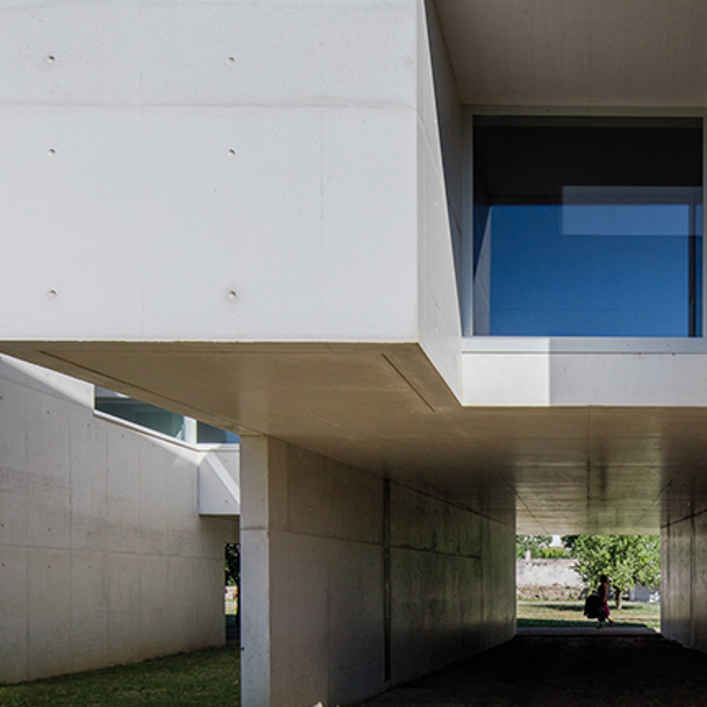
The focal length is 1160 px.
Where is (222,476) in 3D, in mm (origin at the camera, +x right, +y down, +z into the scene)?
(-2694, 2524, 24434)

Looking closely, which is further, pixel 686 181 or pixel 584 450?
pixel 584 450

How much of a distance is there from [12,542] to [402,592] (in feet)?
18.5

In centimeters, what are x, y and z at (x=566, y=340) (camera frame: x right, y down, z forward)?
(177, -11, 953)

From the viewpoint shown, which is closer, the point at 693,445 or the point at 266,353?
the point at 266,353

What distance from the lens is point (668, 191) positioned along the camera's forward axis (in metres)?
10.2

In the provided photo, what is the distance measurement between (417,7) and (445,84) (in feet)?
5.78

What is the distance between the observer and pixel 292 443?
12.3 m

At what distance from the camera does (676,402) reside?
9509mm

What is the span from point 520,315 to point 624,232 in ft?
4.14

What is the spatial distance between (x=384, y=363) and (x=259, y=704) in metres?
4.76

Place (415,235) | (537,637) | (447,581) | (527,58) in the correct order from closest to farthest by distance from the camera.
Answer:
(415,235) < (527,58) < (447,581) < (537,637)

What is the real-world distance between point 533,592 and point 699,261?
46.3 metres

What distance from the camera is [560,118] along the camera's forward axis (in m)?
10.3

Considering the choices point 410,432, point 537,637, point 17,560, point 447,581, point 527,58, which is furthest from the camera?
point 537,637

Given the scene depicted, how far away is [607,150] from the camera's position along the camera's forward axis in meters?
10.4

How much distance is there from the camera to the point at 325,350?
24.8 ft

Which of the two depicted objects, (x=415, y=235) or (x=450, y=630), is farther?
(x=450, y=630)

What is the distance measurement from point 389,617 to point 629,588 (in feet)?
115

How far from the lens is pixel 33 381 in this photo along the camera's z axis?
1786 cm

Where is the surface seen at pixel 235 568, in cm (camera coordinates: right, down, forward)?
(-315, 576, 3198)

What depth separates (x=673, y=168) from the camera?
10.2 meters

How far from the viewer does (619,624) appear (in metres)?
36.4
